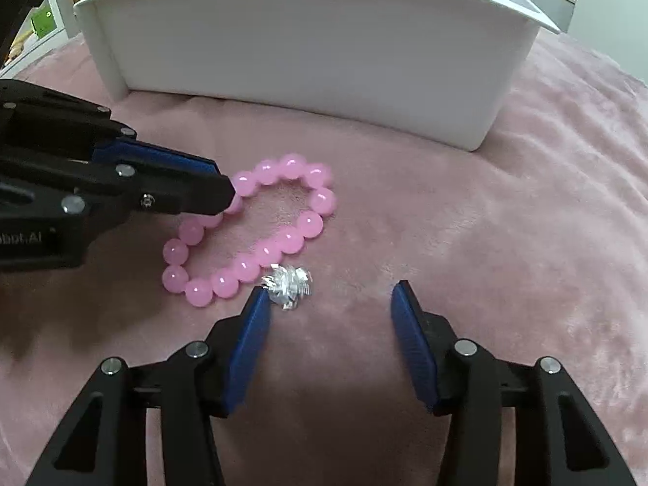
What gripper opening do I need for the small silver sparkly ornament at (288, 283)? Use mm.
Approximately 17 millimetres.
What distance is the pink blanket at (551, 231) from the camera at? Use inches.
Approximately 4.4 inches.
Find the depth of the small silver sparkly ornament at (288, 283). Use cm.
Approximately 11.2 centimetres.
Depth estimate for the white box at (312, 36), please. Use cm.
Approximately 12.7 centimetres.
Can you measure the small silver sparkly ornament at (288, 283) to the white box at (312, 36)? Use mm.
Approximately 114 millimetres.
